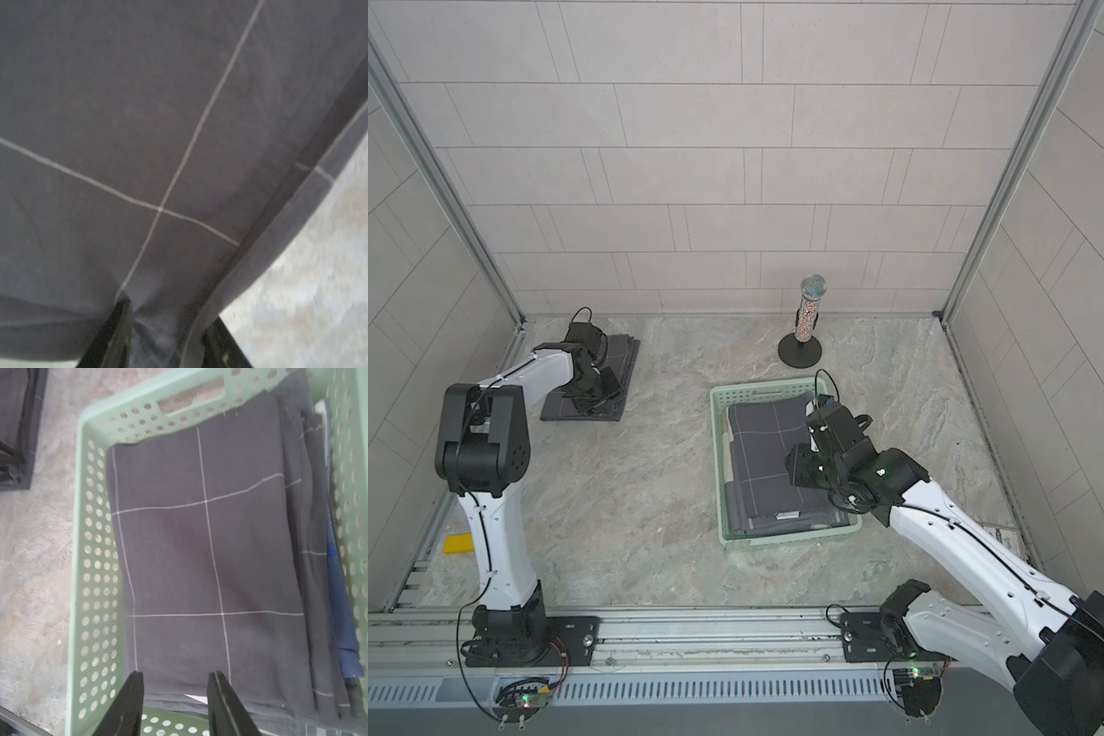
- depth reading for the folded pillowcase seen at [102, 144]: 0.08 meters.
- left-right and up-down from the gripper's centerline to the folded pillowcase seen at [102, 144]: Left: 0.02 meters / up: 0.07 meters.
